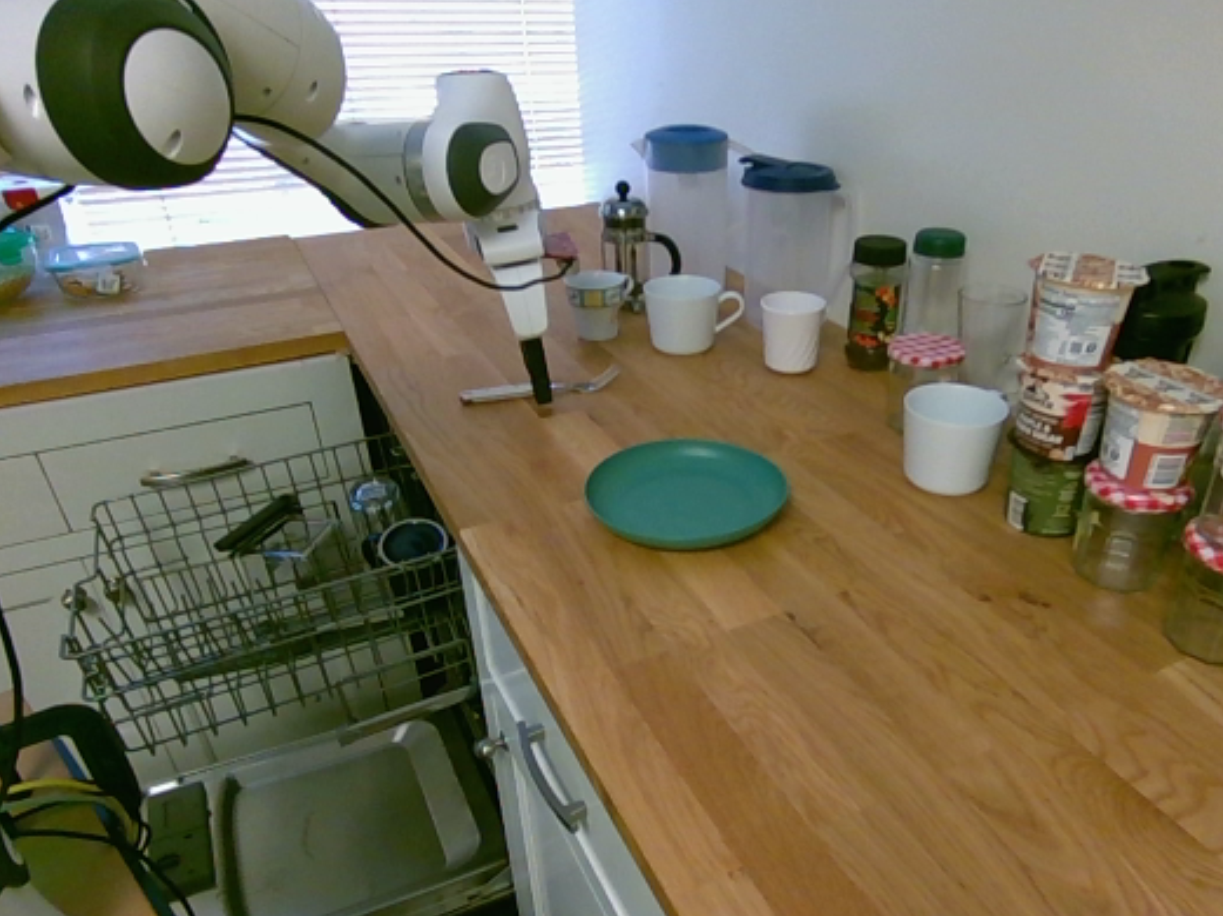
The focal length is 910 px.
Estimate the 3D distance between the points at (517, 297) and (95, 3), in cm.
49.7
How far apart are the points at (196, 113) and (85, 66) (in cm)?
5.3
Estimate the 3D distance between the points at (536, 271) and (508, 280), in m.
0.03
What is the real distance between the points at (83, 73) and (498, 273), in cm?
49.1
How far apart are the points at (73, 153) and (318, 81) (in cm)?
20.6
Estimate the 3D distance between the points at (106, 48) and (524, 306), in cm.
50.3
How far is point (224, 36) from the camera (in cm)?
57.7
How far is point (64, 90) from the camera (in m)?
0.47
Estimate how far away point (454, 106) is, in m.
0.87
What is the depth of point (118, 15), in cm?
46.8
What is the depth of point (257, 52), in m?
0.60
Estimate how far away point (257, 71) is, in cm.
60.9
